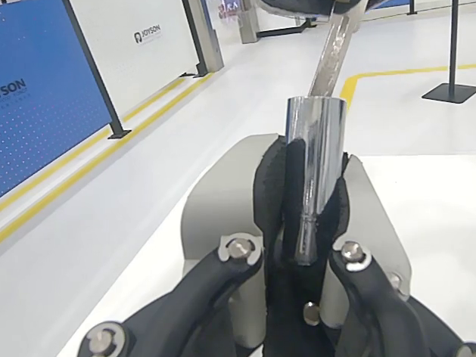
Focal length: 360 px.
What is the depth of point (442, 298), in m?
0.396
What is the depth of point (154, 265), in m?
0.521
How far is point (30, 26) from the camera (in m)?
2.150
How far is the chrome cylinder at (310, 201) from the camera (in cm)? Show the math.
Real size ≈ 4.8 cm
Opposite edges: (306, 265), (317, 97)
Apparent size = sqrt((317 - 306)^2 + (265 - 97)^2) = 168 px
Distance from the camera = focal length * real size / apparent size = 360 * 4.8 / 168 = 10.3 cm
